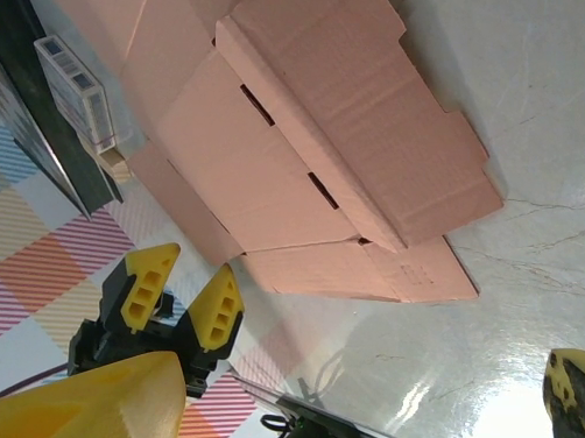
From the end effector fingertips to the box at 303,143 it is 9.2 cm.
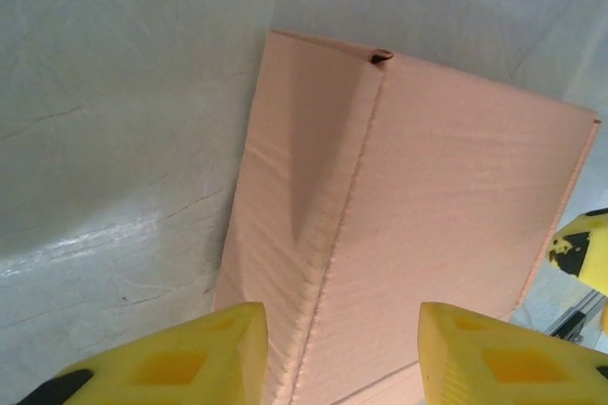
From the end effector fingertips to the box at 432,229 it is 4.5 cm.
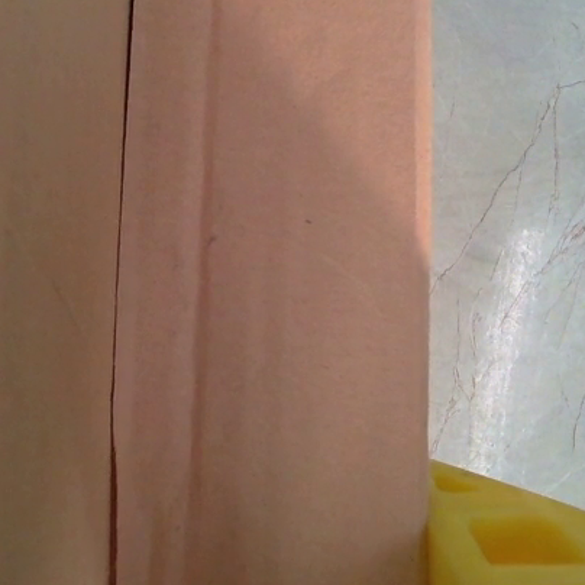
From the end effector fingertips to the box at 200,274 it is 4.5 cm.
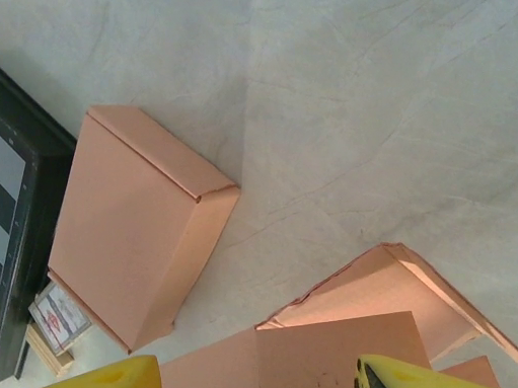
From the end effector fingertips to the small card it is 34.7 cm.
